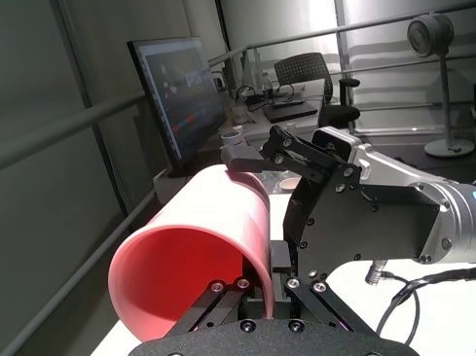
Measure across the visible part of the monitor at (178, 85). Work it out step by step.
Physical span ~ 35.9 cm
Opposite edges: (163, 40), (200, 145)
Apparent span = sqrt((200 - 163)**2 + (145 - 40)**2) = 111 px
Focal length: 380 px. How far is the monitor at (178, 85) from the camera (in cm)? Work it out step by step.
Distance = focal length * physical span / apparent span = 380 * 35.9 / 111 = 122.9 cm
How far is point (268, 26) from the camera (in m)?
3.267
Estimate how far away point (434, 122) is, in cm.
312.3
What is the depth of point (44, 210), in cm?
109.8
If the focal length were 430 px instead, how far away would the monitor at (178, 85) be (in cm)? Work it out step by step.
Distance = focal length * physical span / apparent span = 430 * 35.9 / 111 = 139.1 cm
